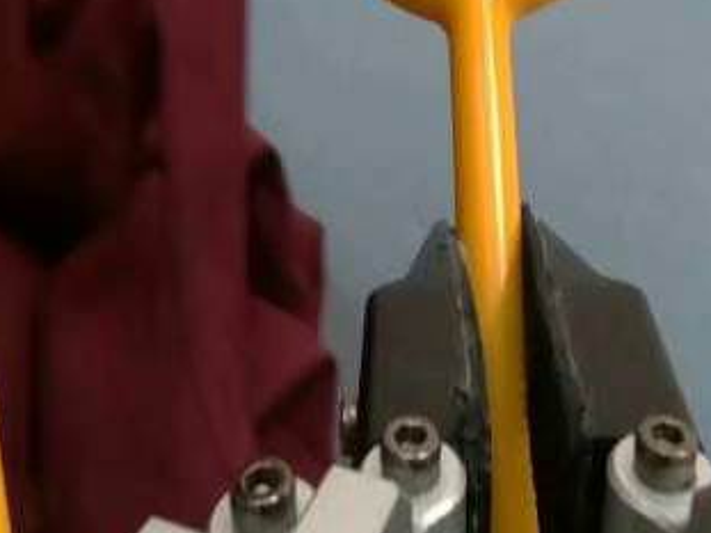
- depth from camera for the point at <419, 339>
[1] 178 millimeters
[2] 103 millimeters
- 2
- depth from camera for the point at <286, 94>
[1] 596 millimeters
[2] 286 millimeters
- 1
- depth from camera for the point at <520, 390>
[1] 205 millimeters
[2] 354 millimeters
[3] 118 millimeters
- 3
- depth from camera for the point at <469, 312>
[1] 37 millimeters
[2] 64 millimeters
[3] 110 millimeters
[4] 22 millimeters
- 3
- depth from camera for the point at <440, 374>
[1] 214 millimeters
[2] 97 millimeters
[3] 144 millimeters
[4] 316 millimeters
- 2
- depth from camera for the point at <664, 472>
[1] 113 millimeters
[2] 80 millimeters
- 2
